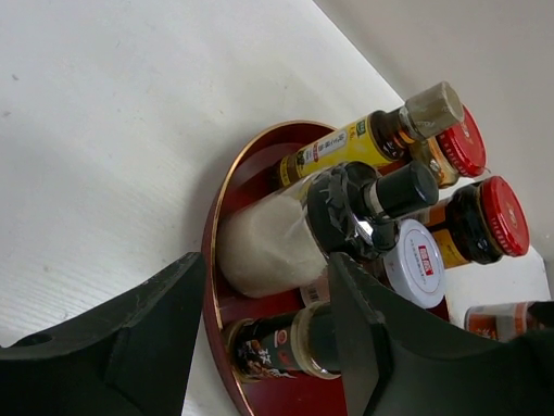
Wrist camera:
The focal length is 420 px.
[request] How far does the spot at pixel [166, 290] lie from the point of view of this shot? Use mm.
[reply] ~105 mm
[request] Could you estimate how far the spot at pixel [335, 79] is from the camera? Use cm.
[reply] ~49.0 cm
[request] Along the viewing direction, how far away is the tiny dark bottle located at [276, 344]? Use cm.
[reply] ~23.0 cm
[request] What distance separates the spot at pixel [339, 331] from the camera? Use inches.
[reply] ~5.1 in
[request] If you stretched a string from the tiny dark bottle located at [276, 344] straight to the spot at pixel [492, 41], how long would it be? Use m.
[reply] ~0.502 m
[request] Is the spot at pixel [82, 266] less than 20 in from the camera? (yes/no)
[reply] yes
